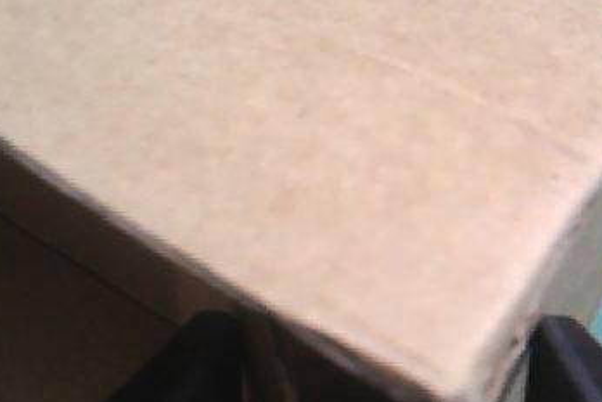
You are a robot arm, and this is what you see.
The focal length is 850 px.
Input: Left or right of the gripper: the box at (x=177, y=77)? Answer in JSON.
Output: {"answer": "left"}
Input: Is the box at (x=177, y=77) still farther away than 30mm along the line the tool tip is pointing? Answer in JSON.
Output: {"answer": false}
